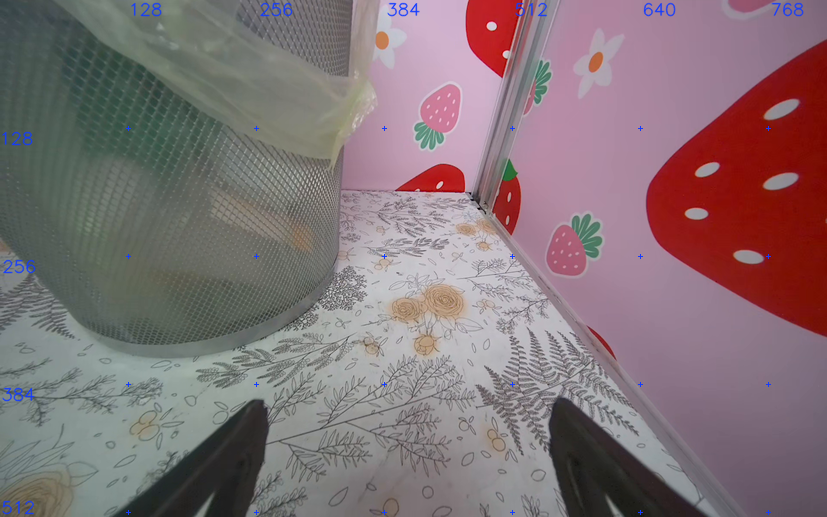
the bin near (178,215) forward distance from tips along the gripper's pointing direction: 8cm
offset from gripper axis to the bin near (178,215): Left: 12cm and up: 4cm
